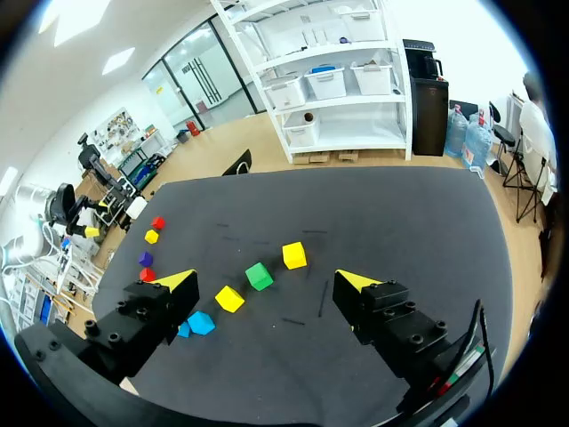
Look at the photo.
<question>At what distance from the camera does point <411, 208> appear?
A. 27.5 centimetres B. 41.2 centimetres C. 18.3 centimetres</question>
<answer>A. 27.5 centimetres</answer>
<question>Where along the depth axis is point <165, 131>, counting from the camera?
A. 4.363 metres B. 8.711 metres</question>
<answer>A. 4.363 metres</answer>
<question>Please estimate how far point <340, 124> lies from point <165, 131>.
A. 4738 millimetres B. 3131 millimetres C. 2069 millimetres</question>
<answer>A. 4738 millimetres</answer>
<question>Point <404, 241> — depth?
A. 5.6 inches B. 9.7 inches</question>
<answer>B. 9.7 inches</answer>
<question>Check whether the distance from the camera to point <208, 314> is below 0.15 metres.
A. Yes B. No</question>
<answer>B. No</answer>
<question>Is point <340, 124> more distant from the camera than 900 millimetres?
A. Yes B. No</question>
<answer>A. Yes</answer>
